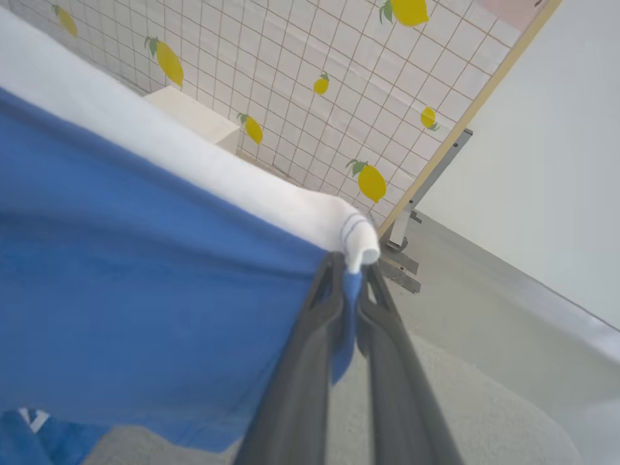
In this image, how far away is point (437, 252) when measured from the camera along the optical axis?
3.384ft

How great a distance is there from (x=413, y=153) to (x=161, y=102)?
63.0cm

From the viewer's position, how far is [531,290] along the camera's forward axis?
1.059m

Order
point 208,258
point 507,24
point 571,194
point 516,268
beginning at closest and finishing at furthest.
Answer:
point 208,258, point 507,24, point 571,194, point 516,268

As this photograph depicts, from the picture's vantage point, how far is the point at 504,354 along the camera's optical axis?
869 millimetres

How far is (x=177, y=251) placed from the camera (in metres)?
0.139

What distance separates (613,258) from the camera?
81.1cm

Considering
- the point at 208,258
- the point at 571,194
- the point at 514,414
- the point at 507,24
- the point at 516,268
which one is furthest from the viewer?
the point at 516,268

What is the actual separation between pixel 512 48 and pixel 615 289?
835 millimetres

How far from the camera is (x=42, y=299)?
0.139m

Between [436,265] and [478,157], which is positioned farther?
[436,265]

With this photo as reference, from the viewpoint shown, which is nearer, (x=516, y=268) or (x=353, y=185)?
(x=353, y=185)

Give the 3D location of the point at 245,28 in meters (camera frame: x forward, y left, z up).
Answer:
(0.680, 0.136, 0.431)

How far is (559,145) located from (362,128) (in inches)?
18.83

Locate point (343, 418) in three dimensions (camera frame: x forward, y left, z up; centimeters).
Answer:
(28.1, -3.0, -16.6)

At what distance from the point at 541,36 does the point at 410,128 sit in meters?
0.324

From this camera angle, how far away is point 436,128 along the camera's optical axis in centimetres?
63.6

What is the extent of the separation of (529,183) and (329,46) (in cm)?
61.2

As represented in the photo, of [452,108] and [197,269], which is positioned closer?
[197,269]

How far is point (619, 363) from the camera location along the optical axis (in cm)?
96.4

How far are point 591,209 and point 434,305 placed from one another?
18.99 inches

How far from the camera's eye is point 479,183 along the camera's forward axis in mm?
850

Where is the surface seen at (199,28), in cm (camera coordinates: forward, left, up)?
(72.7, 24.7, 45.7)
